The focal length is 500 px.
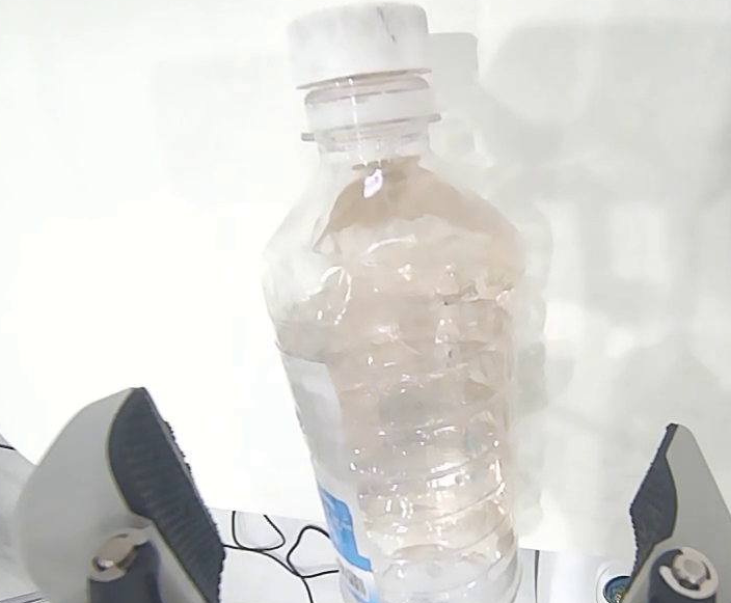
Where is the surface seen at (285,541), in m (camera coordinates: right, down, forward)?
(-0.206, 0.590, 1.165)

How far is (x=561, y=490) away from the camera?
0.584 ft

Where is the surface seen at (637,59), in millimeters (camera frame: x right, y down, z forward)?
(68, -61, 129)

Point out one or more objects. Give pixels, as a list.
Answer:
- clear plastic bottle [403, 372]

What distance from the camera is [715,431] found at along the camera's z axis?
154 mm

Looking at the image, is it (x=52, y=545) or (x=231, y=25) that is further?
(x=231, y=25)

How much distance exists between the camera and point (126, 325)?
8.46 inches

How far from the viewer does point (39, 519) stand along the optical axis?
0.281ft

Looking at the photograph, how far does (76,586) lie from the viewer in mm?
78

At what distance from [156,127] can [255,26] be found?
0.047 m

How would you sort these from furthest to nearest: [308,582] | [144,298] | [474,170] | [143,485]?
[308,582] > [144,298] > [474,170] > [143,485]

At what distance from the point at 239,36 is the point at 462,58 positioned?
0.211ft

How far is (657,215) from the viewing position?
13.9 centimetres

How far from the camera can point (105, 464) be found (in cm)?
9.3

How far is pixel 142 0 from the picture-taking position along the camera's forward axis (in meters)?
0.163

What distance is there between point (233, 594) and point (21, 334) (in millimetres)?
1359

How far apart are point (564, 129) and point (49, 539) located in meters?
0.151

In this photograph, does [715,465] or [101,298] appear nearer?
[715,465]
